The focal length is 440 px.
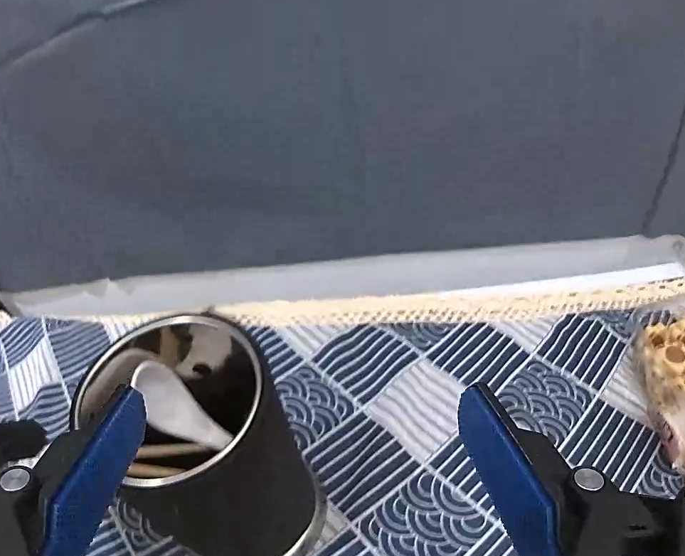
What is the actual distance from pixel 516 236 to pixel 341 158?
214 millimetres

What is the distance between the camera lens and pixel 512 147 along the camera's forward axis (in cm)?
39.2

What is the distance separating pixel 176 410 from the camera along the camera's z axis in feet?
0.761

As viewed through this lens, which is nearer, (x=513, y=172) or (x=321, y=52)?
(x=321, y=52)

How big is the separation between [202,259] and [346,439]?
27.3 cm

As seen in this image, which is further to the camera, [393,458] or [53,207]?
[53,207]

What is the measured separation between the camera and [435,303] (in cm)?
43.6

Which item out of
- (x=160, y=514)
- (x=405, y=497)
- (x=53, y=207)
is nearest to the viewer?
(x=160, y=514)

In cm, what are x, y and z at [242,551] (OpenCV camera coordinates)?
(-5.7, 16.9, 22.6)

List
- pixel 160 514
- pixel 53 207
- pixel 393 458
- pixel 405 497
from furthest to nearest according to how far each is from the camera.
pixel 53 207 > pixel 393 458 > pixel 405 497 > pixel 160 514

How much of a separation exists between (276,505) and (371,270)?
0.304 m

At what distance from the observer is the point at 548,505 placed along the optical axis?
6.9 cm

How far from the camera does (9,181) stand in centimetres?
40.7

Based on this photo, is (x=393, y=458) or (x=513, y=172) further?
(x=513, y=172)

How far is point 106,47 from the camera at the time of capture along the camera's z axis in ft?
1.037

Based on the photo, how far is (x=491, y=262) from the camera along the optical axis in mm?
473

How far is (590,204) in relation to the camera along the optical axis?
1.416 ft

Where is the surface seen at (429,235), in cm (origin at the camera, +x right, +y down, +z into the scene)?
(9.5, -4.5, 46.5)

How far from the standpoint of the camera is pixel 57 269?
50.2 cm

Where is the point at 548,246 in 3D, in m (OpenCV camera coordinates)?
(0.240, -0.035, 0.469)

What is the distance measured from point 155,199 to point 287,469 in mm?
332

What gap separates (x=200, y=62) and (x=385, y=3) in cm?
16.6

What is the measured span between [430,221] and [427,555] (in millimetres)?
320
